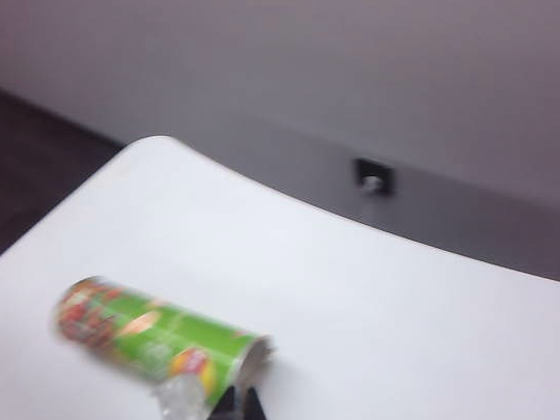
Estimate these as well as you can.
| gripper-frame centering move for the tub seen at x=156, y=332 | left: 4.4 inches, then down: 9.1 inches |
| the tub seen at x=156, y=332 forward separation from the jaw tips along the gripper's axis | 9.4 inches |
